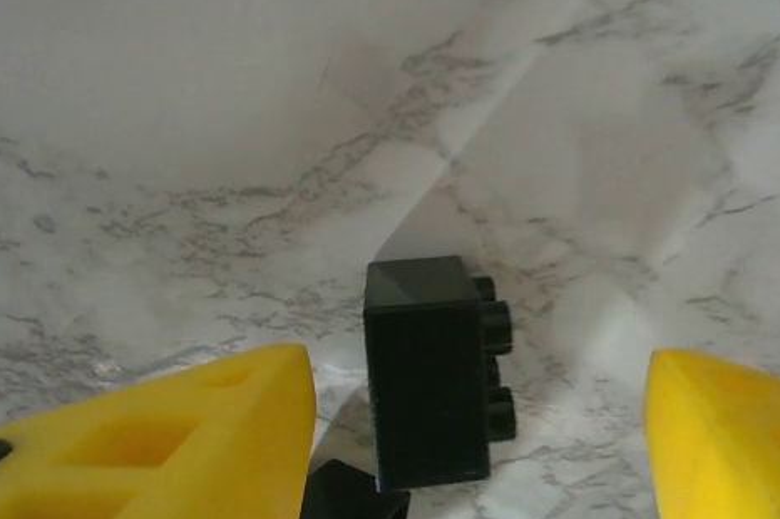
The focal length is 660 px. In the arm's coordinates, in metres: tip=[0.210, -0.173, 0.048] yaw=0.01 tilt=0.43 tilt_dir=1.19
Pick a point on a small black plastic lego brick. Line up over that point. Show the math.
Small black plastic lego brick: at (436, 320)
Spot straight below the gripper: (470, 353)
Offset right in the image ~ -0.006 m
Offset up in the image ~ 0.006 m
Image right, in the arm's axes = (cos(yaw), sin(yaw)) = (cos(0.01), sin(0.01)) = (1.000, 0.010)
Image up, in the arm's axes = (-sin(yaw), cos(yaw)) = (-0.010, 1.000)
Move = offset right * image right + offset up * image up = -0.006 * (1.000, 0.010) + 0.006 * (-0.010, 1.000) = (-0.006, 0.006) m
Goal = tip + move = (0.210, -0.173) + (-0.006, 0.006) = (0.204, -0.167) m
Length of the move = sqrt((-0.006)**2 + 0.006**2) = 0.008 m
Lined up already (within 0.02 m)? 0.008 < 0.02, so yes
